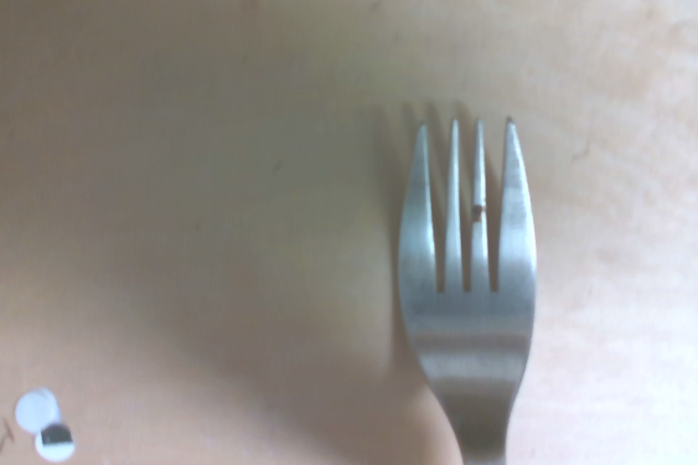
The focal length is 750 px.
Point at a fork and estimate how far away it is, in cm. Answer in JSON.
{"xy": [471, 334], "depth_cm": 14.9}
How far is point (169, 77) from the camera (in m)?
0.160
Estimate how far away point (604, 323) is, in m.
0.161
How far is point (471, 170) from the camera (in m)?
0.160
